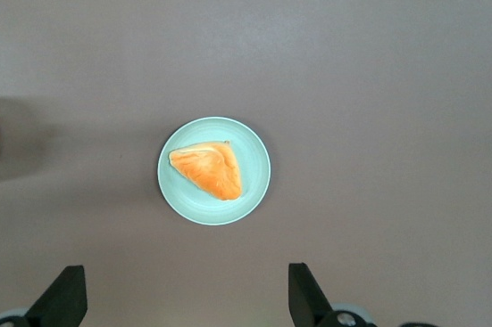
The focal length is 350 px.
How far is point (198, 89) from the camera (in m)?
0.601
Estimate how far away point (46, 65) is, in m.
0.584
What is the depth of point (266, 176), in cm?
62.0
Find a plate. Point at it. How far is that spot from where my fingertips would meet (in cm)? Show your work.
Where the fingertips would meet: at (190, 261), depth ≈ 15.5 cm
Plate: at (196, 205), depth ≈ 63.0 cm
Forward = object depth − fingertip depth = 63.0 − 15.5 = 47.5 cm
Right of the fingertips ≈ -1.8 cm
Down from the fingertips ≈ 6.0 cm
Total distance = √(forward² + right² + down²) = √(47.5² + (-1.8)² + 6.0²) = 47.9 cm
